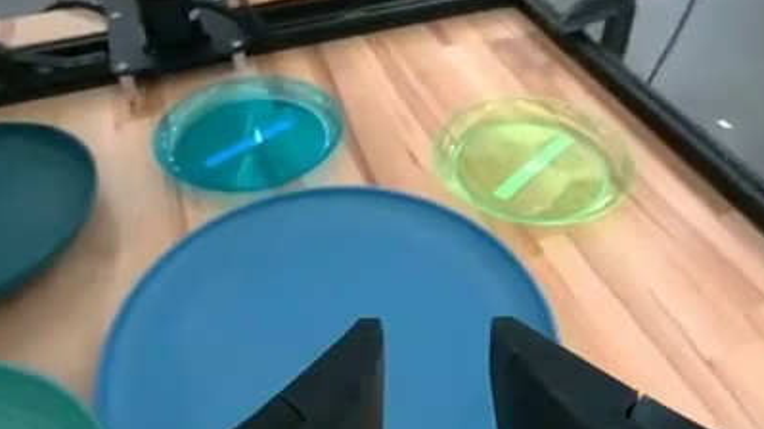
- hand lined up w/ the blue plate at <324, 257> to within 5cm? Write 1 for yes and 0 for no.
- 0
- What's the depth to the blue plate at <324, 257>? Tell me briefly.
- Its depth is about 41.9cm.
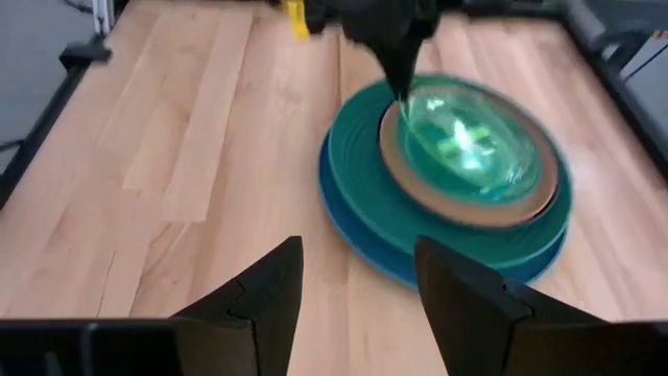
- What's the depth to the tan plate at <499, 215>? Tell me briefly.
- Its depth is about 30.6cm.
